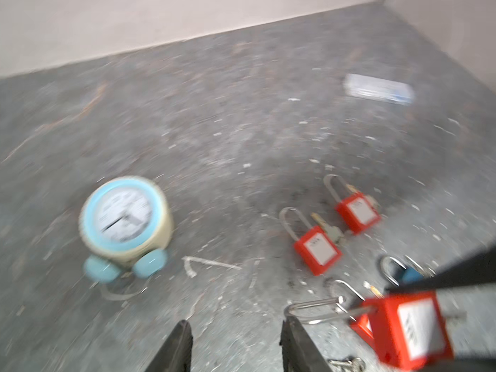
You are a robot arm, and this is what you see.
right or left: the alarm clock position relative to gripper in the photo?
left

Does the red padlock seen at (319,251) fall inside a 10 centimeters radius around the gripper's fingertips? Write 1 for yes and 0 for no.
0

